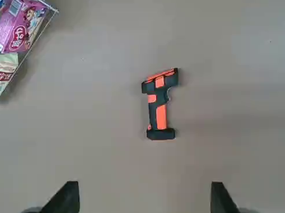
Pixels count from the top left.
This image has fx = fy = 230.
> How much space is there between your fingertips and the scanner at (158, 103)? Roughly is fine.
447 mm
